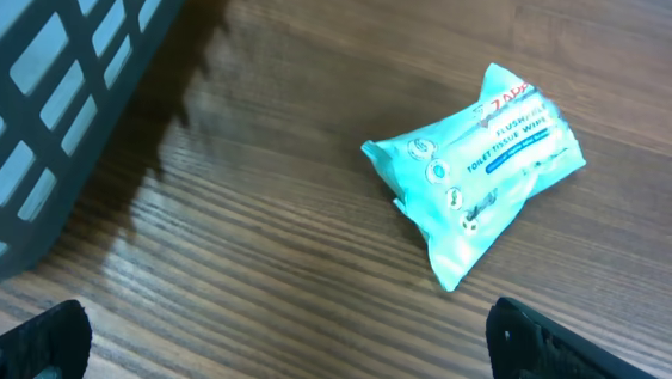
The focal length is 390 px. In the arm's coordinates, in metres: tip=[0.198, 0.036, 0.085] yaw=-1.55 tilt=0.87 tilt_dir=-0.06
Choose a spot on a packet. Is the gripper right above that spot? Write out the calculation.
Packet: pixel (475, 171)
Where the gripper would land: (267, 337)
Gap right in the image ≈ 0.104 m
Gap up in the image ≈ 0.079 m
Image right, in the arm's axes = (cos(yaw), sin(yaw)) = (cos(-1.55), sin(-1.55)) = (0.021, -1.000)
Image up, in the arm's axes = (-sin(yaw), cos(yaw)) = (1.000, 0.021)
Move = gap right · image right + gap up · image up = 0.104 · (0.021, -1.000) + 0.079 · (1.000, 0.021) = (0.081, -0.102) m
New position = tip + move = (0.198, 0.036) + (0.081, -0.102) = (0.279, -0.066) m
Length of the move = √(0.081² + (-0.102)²) = 0.130 m
Lined up (within 0.02 m)? 0.130 ≥ 0.02, so no
